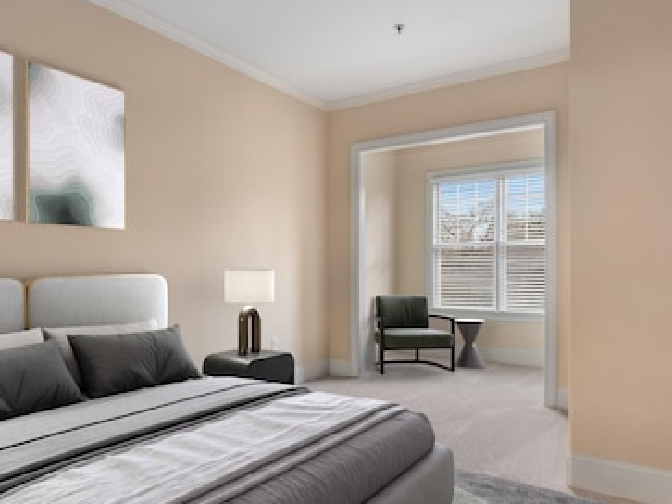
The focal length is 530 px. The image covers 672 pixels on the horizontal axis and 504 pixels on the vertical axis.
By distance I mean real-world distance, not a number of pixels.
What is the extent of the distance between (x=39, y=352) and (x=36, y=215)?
41.1 inches

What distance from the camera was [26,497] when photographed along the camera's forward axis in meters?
1.41

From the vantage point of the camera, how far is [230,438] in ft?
6.43

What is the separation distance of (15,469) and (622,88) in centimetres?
332

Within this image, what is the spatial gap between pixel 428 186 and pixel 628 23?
4522 mm

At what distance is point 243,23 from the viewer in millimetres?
4092

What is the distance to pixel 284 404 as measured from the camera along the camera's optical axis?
2450 mm

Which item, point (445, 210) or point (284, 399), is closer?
point (284, 399)

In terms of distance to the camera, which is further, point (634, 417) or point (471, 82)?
point (471, 82)

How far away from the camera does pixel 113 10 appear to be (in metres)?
3.64

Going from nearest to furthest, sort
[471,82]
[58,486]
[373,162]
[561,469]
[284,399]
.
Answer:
[58,486] → [284,399] → [561,469] → [471,82] → [373,162]

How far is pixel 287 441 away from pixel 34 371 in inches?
50.2

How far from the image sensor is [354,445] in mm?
1993

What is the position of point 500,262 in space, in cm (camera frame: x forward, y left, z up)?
(711, -212, -14)

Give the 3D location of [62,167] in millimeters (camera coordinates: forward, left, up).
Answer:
(3250, 1719, 523)

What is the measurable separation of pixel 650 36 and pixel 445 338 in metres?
3.80

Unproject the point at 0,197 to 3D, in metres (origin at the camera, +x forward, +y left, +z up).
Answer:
(2.94, 1.92, 0.31)

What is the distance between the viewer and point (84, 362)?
268 cm

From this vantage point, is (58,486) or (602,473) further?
(602,473)

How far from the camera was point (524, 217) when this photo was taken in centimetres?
696

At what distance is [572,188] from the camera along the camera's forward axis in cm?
316

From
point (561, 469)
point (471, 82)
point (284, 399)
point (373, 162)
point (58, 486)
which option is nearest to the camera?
point (58, 486)

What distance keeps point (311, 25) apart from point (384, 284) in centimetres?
400
